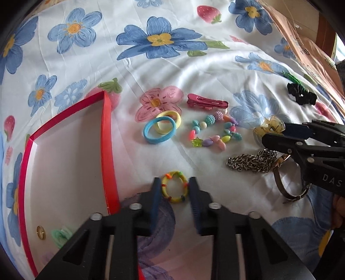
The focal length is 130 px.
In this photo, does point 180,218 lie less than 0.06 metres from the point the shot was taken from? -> no
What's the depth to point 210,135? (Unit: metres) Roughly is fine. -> 0.15 metres
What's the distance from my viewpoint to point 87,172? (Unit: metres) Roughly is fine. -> 0.13 metres
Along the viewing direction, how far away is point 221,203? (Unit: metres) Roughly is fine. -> 0.11 metres
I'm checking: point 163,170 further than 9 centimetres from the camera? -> yes
